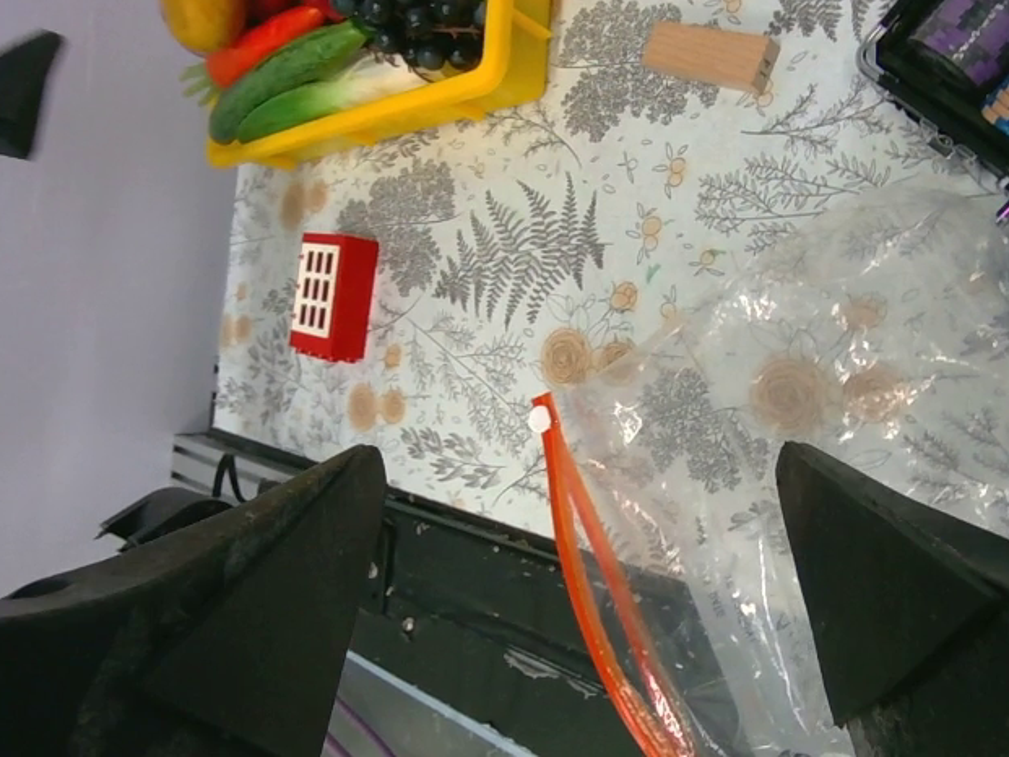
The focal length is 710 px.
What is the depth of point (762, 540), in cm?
36.0
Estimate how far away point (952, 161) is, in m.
0.312
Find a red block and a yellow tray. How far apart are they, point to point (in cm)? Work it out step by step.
Red block: pixel (330, 314), depth ≈ 55.0 cm
Yellow tray: pixel (507, 82), depth ≈ 43.2 cm
Difference in the image plane ≈ 20.2 cm
Depth difference = 55.0 − 43.2 = 11.8 cm
Distance = √(difference in the image plane² + depth difference²) = √(20.2² + 11.8²) = 23.4 cm
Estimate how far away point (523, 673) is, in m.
0.449
